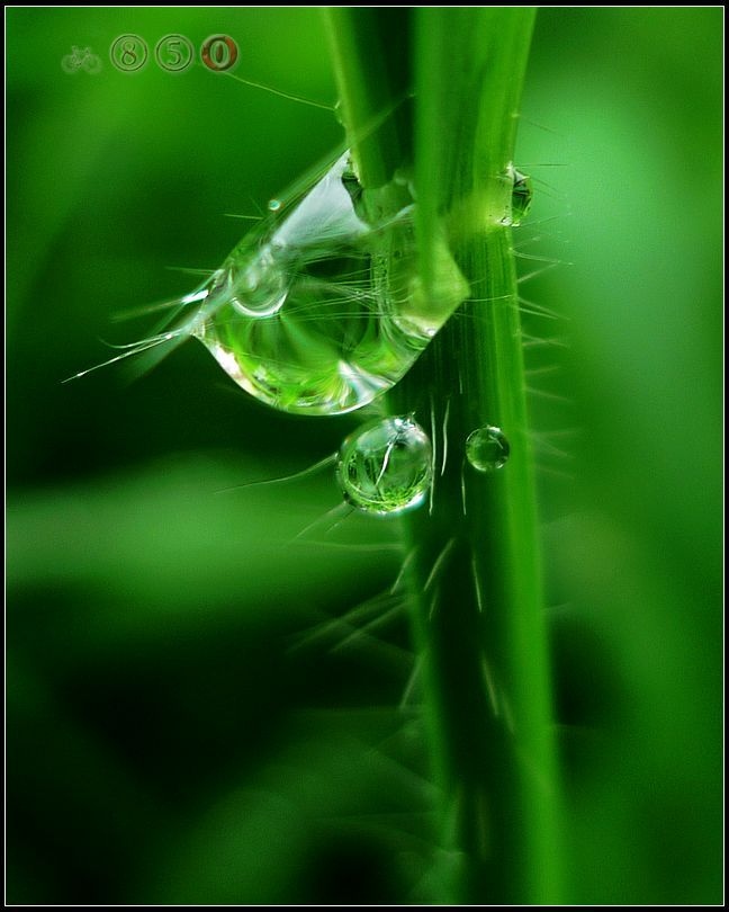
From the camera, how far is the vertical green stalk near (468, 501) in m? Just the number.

0.023

